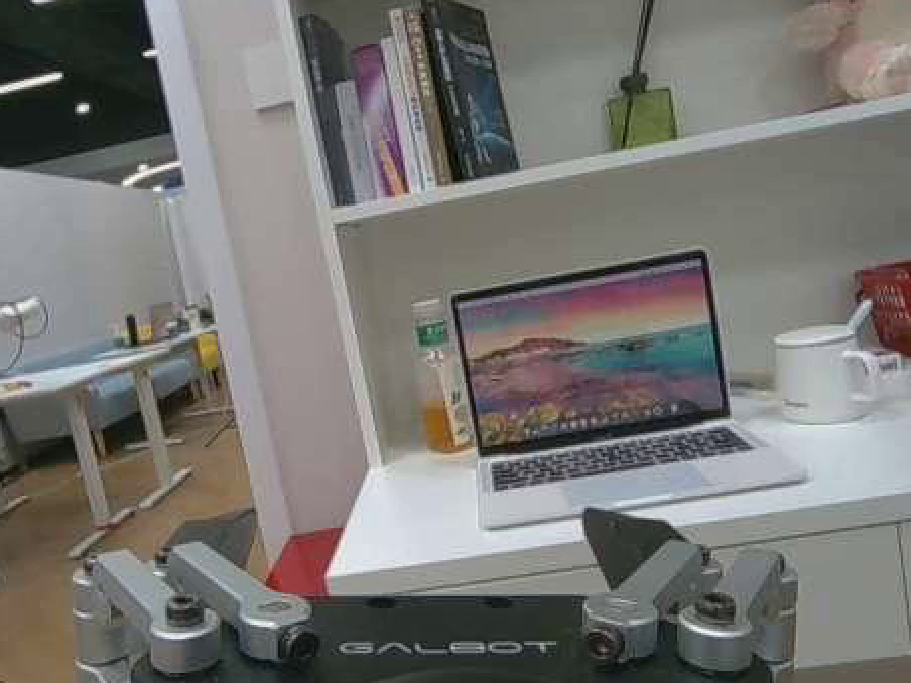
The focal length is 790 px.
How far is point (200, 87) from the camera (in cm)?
122.4
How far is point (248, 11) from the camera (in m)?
1.201
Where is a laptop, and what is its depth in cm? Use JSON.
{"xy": [591, 365], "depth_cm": 91.3}
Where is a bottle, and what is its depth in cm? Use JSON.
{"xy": [444, 399], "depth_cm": 102.0}
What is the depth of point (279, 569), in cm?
115.7
